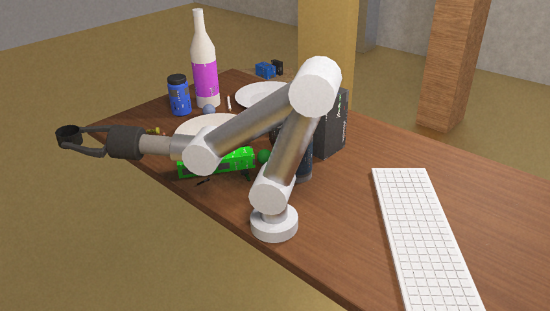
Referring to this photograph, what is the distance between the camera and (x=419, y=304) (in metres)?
0.729

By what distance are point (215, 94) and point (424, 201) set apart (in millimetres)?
731

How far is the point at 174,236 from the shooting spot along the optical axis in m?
2.211

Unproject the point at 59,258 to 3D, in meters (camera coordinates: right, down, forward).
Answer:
(-1.037, 0.496, 2.107)

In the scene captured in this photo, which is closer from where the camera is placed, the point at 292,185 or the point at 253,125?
the point at 253,125

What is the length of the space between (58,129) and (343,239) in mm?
640

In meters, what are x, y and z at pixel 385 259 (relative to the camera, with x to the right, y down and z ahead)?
(0.212, 0.199, 0.835)

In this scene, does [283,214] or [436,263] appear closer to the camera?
[436,263]

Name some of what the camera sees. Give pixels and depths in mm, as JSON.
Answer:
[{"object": "jar", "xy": [179, 94], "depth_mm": 1308}, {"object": "keyboard", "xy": [423, 243], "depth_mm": 844}, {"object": "bottle", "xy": [203, 64], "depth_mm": 1314}, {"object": "cap", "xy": [67, 133], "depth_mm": 947}]

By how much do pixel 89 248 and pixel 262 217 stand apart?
159.4cm

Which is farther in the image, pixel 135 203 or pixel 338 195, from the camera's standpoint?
pixel 135 203

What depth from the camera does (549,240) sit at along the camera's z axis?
868 millimetres

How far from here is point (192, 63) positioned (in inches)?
52.22

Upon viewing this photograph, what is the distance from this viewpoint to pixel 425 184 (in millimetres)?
1001

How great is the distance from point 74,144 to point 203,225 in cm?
143.2

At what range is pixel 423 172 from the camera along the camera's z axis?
1.042 meters

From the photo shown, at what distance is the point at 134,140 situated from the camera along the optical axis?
0.888m

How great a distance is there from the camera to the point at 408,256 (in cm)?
82.1
